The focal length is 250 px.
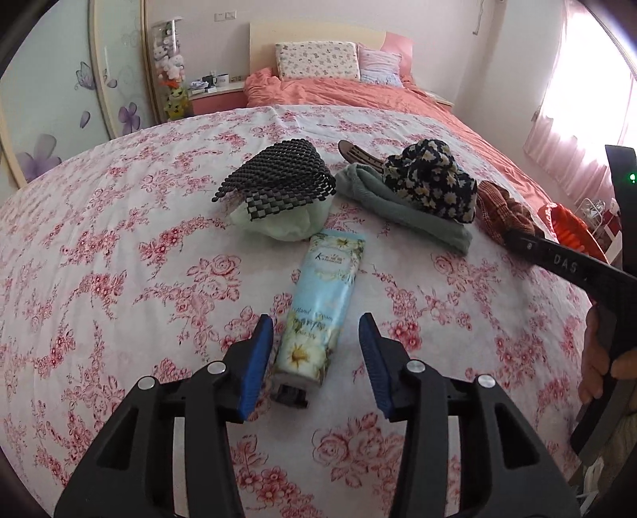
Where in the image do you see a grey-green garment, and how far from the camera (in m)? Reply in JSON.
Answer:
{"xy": [398, 207], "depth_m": 0.170}

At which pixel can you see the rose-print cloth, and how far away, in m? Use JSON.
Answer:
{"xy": [120, 279], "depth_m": 0.133}

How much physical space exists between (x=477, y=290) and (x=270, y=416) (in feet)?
0.53

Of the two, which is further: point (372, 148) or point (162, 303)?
point (372, 148)

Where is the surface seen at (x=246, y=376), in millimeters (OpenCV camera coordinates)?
(-24, 39, 73)

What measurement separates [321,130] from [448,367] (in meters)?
0.29

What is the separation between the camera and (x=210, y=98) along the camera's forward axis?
139.3 cm

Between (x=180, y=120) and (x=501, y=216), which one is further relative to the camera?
(x=180, y=120)

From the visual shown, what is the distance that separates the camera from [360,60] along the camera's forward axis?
1.55 meters

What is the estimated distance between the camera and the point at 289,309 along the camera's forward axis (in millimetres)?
124

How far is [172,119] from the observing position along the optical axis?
1.56m

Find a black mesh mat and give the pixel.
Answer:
(275, 179)

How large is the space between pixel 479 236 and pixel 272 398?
21.3 cm

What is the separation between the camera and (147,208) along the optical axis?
179 mm

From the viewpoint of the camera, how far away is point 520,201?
0.25 m

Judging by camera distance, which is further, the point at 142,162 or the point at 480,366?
the point at 142,162

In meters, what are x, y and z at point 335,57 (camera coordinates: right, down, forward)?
(0.151, -1.616, 1.466)

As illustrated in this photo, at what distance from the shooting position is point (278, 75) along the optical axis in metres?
1.49

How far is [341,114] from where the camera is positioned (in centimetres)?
33.7

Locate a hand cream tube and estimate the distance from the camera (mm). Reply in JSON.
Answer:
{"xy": [319, 307], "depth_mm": 119}

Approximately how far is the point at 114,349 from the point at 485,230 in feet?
1.03

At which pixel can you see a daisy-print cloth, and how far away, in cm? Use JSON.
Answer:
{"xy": [432, 179], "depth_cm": 14.9}
